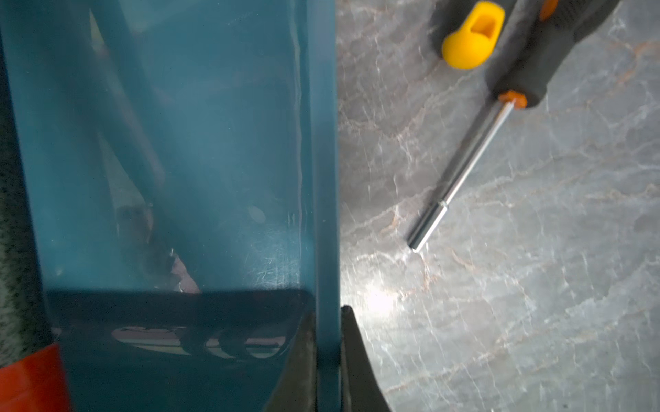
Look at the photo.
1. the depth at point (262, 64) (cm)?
13.4 cm
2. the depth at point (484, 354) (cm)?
17.1 cm
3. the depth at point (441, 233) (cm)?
16.1 cm
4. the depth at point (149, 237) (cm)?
15.3 cm
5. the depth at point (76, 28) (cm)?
13.4 cm
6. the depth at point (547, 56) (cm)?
12.4 cm
